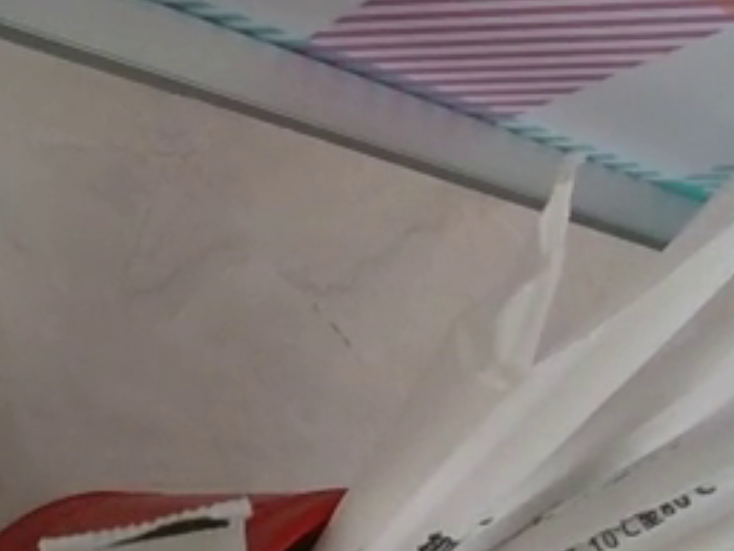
From the camera's point of view, which is nearer: the spot at (612, 509) or the spot at (289, 78)? The spot at (612, 509).
Measure how much further back the spot at (546, 104) is relative to the spot at (261, 306). 3.2 in.
Estimate the depth separation of the spot at (309, 141) relative to the spot at (78, 315). 2.2 in.
how far away is the spot at (338, 235) from the camera in this shot 13.1 in.
